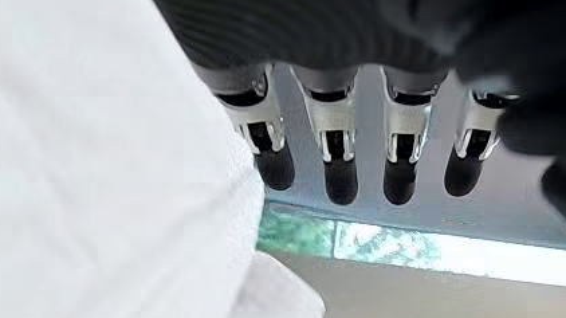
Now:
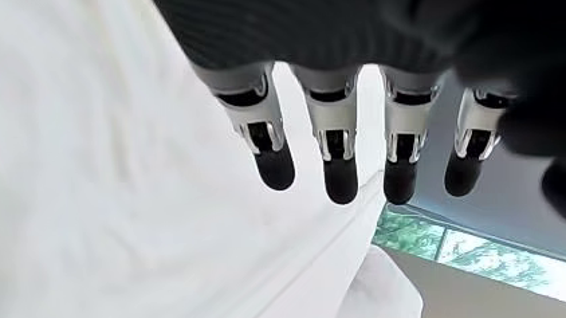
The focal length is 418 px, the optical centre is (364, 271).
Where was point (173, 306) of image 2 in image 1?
out of view
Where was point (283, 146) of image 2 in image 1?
on the gripper
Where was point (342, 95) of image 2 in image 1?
on the gripper
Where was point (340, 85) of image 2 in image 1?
on the gripper
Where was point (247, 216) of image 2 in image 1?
[50, 247]
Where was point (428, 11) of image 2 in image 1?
on the gripper
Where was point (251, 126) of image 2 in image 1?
on the gripper
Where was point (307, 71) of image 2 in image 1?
on the gripper
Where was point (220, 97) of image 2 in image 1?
on the gripper
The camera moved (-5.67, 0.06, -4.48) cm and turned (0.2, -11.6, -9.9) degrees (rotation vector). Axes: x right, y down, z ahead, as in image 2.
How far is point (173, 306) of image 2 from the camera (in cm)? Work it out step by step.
Same point in image 1: out of view, so can't triangulate
Depth by eye ≈ 36.9 cm
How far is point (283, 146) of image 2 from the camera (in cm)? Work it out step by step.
Same point in image 1: it moves with the camera, so can't triangulate
Depth by eye ≈ 15.8 cm
